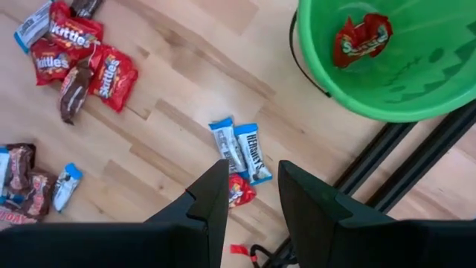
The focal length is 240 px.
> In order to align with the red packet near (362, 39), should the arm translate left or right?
Right for the red packet near (362, 39).
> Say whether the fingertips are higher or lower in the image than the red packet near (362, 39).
In the image, the fingertips appear lower than the red packet near (362, 39).
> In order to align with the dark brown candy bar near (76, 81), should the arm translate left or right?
Left for the dark brown candy bar near (76, 81).
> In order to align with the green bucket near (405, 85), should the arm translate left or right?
Right for the green bucket near (405, 85).
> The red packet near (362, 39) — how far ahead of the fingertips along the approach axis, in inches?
About 8.6 in along the axis.
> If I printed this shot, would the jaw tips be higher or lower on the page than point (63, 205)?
The jaw tips are higher in the shot.
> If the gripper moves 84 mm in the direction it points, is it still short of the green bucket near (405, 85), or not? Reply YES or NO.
YES.
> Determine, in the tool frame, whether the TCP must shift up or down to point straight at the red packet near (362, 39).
Move up.
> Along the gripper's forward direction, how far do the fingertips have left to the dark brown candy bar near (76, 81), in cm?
24.9 cm.
